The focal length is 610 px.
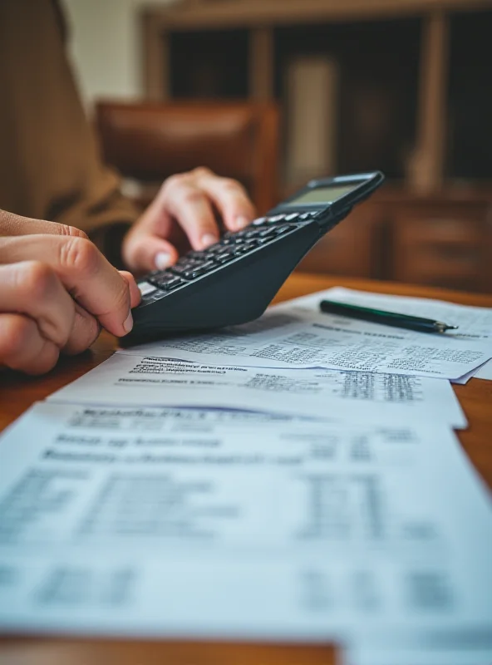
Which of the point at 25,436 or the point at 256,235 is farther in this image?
the point at 256,235

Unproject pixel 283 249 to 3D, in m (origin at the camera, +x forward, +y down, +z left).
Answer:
(0.40, -0.05, -0.02)

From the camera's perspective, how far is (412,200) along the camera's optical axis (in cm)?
186

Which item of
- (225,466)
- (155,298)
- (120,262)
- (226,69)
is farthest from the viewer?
(226,69)

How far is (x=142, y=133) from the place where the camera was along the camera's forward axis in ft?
3.85

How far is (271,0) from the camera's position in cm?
201

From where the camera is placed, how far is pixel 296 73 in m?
2.02

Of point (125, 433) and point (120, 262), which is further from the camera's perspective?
point (120, 262)

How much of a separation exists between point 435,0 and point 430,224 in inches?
26.8

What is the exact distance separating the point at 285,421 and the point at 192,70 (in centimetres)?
225

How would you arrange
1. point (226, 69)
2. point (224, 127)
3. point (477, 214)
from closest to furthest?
point (224, 127), point (477, 214), point (226, 69)

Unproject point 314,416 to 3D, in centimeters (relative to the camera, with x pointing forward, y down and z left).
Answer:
(25, 4, -3)

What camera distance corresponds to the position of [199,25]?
2.11 meters

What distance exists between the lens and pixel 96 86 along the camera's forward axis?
2.39 m

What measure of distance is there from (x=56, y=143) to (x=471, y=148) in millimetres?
1586

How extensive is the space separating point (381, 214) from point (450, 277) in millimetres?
287

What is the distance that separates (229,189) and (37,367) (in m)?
0.33

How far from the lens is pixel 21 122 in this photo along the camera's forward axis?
808 mm

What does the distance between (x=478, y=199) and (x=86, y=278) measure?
1.74 meters

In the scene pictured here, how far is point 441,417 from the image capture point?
0.26m

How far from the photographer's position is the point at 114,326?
345 mm

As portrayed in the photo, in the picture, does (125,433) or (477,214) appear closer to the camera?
(125,433)

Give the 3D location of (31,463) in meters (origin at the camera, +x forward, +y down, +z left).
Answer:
(0.21, 0.05, 0.07)
